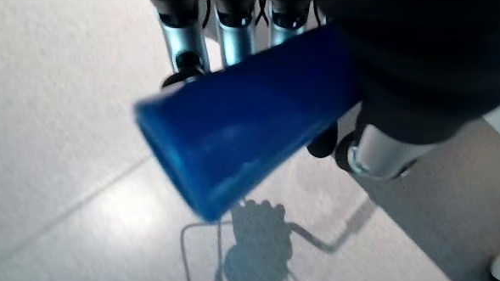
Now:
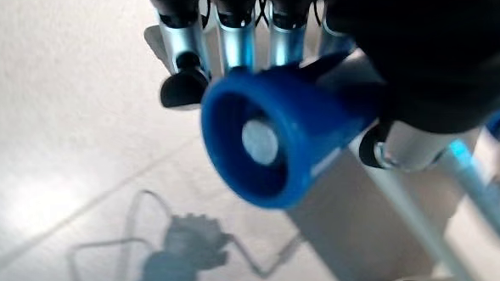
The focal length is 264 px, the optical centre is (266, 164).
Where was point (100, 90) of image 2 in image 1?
[96, 29]
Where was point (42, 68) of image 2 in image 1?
[33, 11]
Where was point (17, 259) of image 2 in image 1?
[13, 208]
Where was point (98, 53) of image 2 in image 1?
out of view
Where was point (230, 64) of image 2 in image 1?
on the gripper
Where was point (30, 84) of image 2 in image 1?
[22, 28]
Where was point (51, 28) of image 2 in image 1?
out of view
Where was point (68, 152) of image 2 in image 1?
[63, 95]
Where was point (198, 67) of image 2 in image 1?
on the gripper
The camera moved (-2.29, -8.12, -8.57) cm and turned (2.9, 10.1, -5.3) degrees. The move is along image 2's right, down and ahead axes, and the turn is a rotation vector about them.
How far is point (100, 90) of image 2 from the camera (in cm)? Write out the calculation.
In image 1: (96, 29)
Lens distortion: small
Without the rotation = (96, 29) rotated by (-2.9, -10.1, 5.3) degrees = (42, 9)
Disparity in y = 9 − 90 = -81 px
Pixels from centre = 9 − 164 = -155 px
Depth = (focal length × move down − pixels from centre × move ahead) / disparity = (264 × (-8.12) − (-155) × (-8.57)) / (-81) = (-2143.68 − 1328.35) / (-81) = -3472.03 / (-81) = 42.9 cm
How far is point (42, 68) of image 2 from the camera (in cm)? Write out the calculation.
In image 1: (33, 11)
Lens distortion: small
Without the rotation = (33, 11) rotated by (-2.9, -10.1, 5.3) degrees = (-37, -25)
Disparity in y = -25 − 68 = -93 px
Pixels from centre = -25 − 164 = -189 px
Depth = (focal length × move down − pixels from centre × move ahead) / disparity = (264 × (-8.12) − (-189) × (-8.57)) / (-93) = (-2143.68 − 1619.73) / (-93) = -3763.41 / (-93) = 40.5 cm
